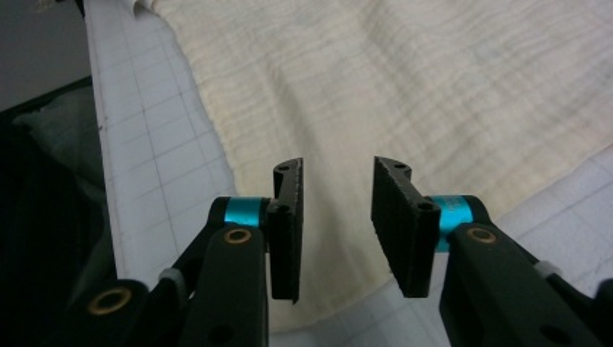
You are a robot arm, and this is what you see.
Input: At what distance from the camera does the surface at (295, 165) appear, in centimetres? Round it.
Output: The depth is 10 centimetres.
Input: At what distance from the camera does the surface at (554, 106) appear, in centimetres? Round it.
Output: The depth is 14 centimetres.
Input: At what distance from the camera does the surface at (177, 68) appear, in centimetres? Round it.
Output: The depth is 20 centimetres.
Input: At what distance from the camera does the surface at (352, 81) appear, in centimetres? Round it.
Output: The depth is 17 centimetres.
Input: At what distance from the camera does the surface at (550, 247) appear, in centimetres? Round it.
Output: The depth is 11 centimetres.
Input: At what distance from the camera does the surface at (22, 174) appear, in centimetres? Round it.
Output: The depth is 24 centimetres.
